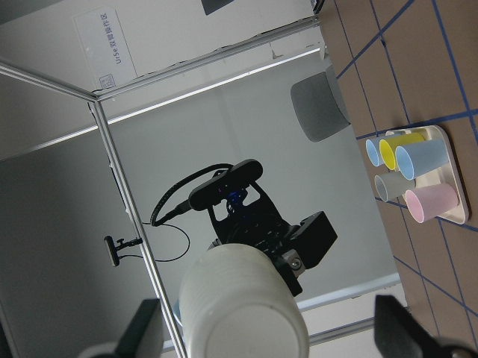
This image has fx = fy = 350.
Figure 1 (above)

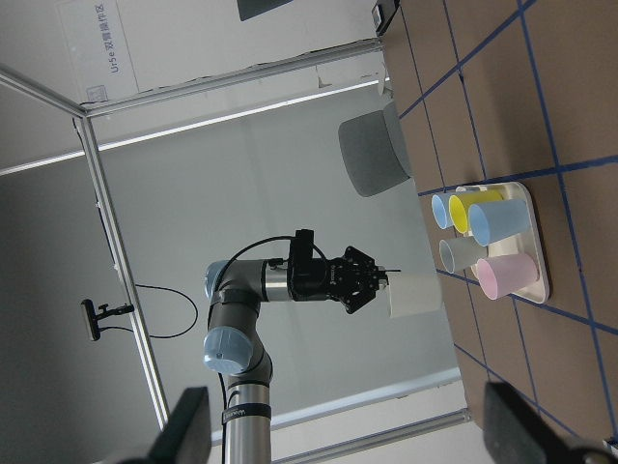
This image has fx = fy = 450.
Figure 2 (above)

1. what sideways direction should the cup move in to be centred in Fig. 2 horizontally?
left
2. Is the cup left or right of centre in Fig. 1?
right
